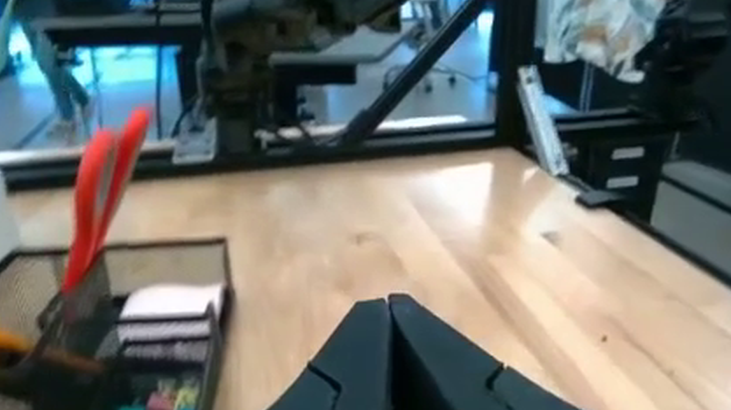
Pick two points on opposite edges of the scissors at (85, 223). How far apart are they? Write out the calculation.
Real size ≈ 8.5 cm
Endpoints: (61, 290), (118, 133)
Size in pixels = √((118 - 61)² + (290 - 133)²) = 167 px
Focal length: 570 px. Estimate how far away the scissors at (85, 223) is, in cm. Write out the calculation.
Depth = focal length · real size / size in pixels = 570 · 8.5 / 167 = 29.0 cm
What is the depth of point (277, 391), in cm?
35.3
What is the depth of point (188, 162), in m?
0.705
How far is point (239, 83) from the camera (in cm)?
69.0
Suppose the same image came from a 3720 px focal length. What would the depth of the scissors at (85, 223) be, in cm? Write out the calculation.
Depth = focal length · real size / size in pixels = 3720 · 8.5 / 167 = 189.3 cm
